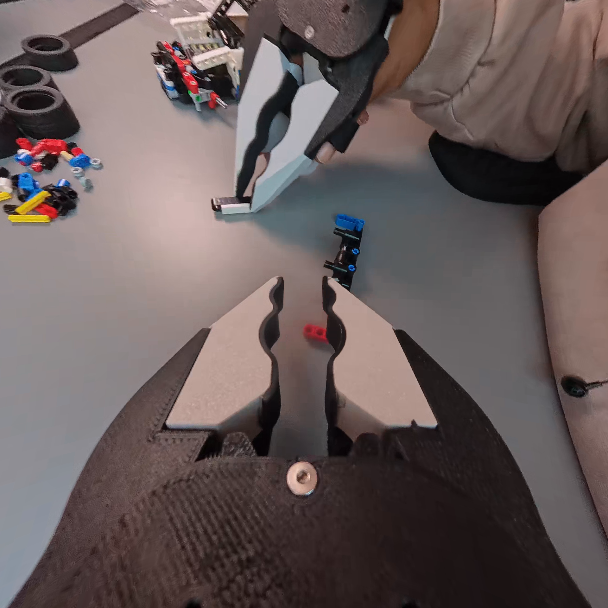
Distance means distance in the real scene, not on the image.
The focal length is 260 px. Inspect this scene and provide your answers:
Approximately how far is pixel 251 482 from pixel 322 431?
115mm

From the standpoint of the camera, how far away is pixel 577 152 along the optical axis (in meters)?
0.28

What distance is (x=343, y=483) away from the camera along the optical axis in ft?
0.16

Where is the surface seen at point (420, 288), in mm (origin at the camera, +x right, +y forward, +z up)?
(98, 215, 13)

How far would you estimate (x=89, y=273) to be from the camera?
176 mm

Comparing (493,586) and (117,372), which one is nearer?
(493,586)

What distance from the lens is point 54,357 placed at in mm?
149

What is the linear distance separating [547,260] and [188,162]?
335 millimetres

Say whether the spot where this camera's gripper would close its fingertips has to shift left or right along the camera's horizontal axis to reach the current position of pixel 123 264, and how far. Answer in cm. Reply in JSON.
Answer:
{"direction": "left", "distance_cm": 12.9}

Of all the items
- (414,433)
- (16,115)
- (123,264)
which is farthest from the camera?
(16,115)

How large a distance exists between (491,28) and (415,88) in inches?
2.22

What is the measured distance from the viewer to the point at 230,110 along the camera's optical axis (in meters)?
0.29

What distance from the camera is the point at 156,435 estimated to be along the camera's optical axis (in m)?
0.06

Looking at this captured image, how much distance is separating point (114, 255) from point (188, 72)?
217 mm

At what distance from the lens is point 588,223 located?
202mm

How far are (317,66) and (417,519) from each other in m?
0.23

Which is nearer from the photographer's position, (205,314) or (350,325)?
(350,325)

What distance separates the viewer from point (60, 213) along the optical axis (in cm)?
18.9

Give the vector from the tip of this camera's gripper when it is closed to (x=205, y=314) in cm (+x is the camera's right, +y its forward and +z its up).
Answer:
(-6.8, 2.3, -2.2)

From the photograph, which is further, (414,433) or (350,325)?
(350,325)

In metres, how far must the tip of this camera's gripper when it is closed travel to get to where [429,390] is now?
0.10

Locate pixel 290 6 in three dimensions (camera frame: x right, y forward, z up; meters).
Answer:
(-0.008, 0.154, 0.180)

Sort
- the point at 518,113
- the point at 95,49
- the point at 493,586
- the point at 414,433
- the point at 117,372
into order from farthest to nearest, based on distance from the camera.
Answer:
1. the point at 95,49
2. the point at 518,113
3. the point at 117,372
4. the point at 414,433
5. the point at 493,586

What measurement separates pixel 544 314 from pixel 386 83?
0.23 metres

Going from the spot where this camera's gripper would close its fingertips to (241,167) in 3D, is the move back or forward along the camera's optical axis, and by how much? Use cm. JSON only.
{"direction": "forward", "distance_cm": 4.5}

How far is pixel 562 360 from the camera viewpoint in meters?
0.19

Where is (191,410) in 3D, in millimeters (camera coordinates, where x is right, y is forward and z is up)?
(-29, 67, -28)
